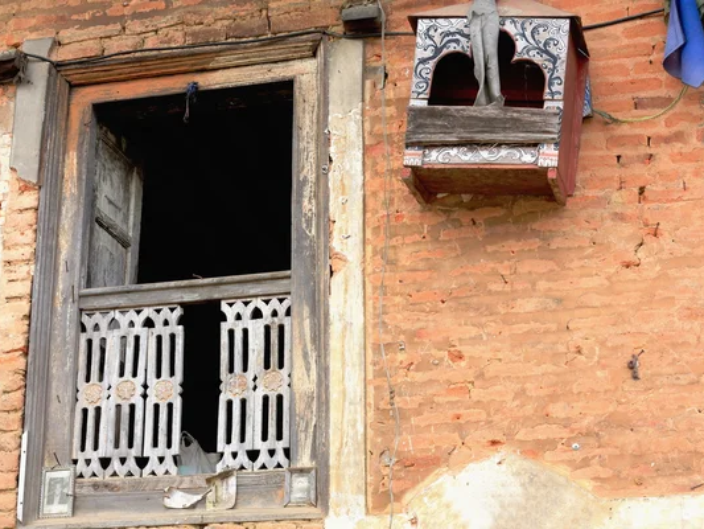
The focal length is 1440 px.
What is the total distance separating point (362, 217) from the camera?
23.4ft

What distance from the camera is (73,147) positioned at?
25.5 feet

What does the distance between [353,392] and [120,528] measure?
1.30m

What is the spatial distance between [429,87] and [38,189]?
7.32ft

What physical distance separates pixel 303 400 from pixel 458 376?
77 centimetres

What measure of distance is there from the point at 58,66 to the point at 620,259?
3234 millimetres

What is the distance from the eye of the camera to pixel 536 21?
677 centimetres

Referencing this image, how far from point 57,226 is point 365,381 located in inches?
76.1

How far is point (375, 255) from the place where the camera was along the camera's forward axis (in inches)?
278

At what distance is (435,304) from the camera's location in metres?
6.90

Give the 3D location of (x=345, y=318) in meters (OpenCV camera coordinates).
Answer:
(-0.03, 0.26, 6.97)

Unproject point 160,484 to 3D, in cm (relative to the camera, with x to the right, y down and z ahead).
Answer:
(-93, 107, 700)

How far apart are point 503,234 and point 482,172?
48cm

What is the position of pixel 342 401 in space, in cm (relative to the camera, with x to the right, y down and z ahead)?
(-4, 65, 684)

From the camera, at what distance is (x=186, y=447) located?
7445 millimetres

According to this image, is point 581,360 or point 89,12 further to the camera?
point 89,12

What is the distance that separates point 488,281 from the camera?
689 cm

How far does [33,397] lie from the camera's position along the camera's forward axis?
7230 mm

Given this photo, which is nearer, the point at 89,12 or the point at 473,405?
the point at 473,405

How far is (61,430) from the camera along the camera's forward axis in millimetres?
7200
